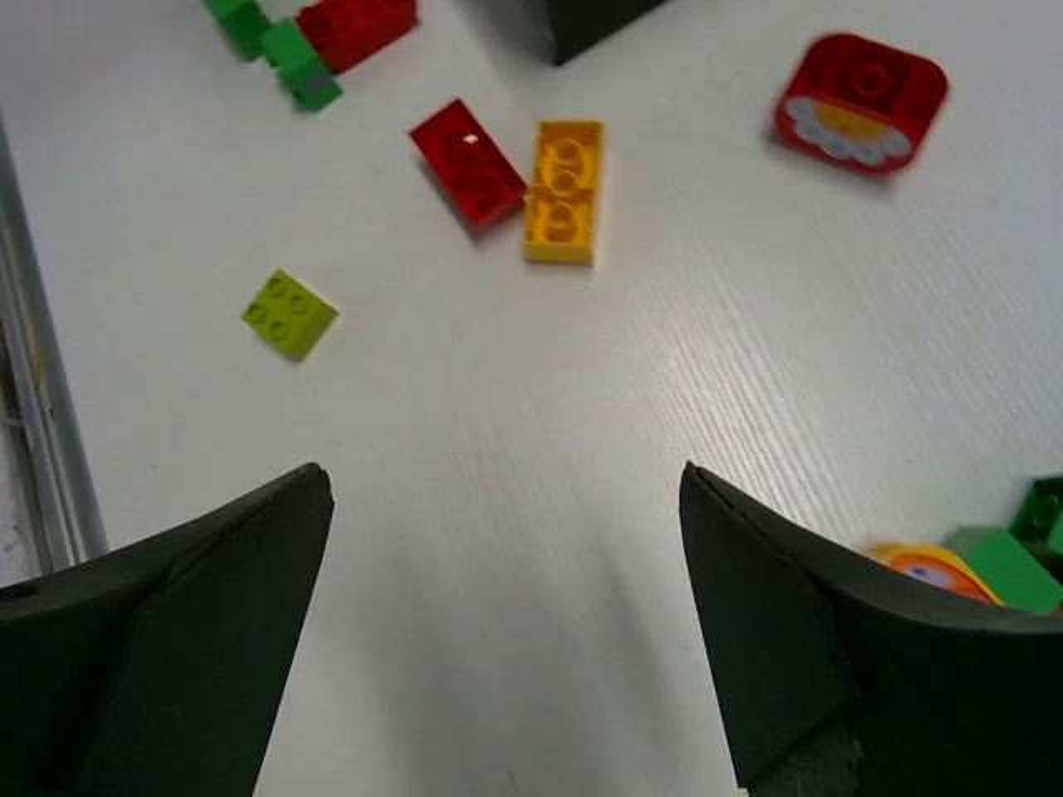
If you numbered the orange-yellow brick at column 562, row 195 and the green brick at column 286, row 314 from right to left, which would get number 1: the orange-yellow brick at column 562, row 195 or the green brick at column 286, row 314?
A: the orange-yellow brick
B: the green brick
A
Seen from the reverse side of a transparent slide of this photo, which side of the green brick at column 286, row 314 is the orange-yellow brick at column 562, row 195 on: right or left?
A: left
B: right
A
